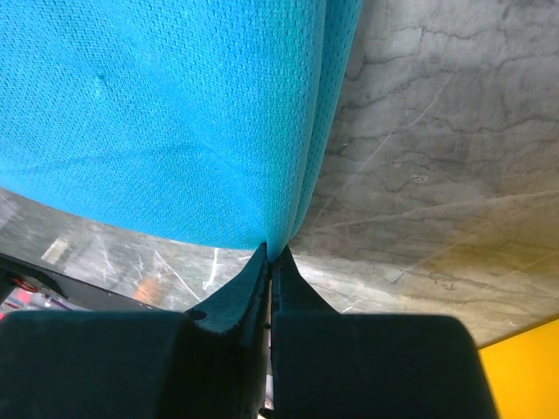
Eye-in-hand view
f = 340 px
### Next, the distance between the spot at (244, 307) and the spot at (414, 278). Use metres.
0.081

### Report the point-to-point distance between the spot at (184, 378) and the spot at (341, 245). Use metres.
0.103

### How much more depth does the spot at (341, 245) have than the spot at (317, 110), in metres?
0.053

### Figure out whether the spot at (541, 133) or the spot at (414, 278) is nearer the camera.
spot at (541, 133)

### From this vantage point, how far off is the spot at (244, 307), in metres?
0.080

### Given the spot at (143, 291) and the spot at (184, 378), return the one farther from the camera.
spot at (143, 291)

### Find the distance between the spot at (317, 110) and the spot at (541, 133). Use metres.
0.048

